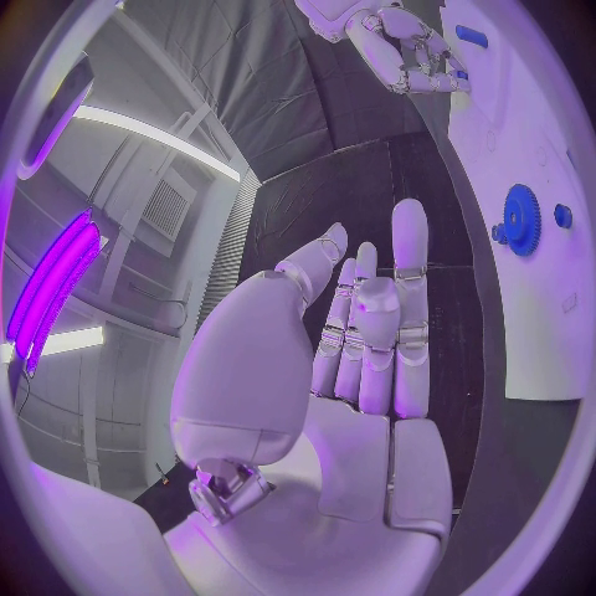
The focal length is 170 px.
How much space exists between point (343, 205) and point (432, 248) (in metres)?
0.53

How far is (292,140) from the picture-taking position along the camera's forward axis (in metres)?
1.10

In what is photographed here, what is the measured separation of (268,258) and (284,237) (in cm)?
15.4

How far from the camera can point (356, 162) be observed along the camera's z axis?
963 mm

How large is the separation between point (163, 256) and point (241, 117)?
1.43 metres

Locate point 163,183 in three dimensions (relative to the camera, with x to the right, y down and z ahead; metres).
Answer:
(-1.539, -1.045, 1.348)

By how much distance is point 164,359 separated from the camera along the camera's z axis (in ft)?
4.38

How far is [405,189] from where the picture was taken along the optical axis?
749 mm

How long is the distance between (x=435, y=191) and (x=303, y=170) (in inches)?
37.64

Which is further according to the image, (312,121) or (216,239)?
(216,239)

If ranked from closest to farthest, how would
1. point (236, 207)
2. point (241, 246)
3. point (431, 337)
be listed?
1. point (431, 337)
2. point (241, 246)
3. point (236, 207)

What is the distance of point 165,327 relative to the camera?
1.43m

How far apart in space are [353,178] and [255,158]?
899 millimetres

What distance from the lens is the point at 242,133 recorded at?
1075 millimetres

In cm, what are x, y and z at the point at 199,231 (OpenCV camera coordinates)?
(-122.8, -66.0, 176.9)

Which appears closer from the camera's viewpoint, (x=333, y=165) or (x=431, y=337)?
(x=431, y=337)

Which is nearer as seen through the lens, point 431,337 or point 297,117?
point 431,337

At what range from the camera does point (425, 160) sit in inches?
28.17

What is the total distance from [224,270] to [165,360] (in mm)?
986

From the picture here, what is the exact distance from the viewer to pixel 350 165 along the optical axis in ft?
3.21

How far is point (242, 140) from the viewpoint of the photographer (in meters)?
1.13

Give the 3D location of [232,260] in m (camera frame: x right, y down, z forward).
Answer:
(-0.559, -0.260, 1.312)

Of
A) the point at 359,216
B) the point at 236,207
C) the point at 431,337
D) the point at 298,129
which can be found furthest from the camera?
the point at 236,207
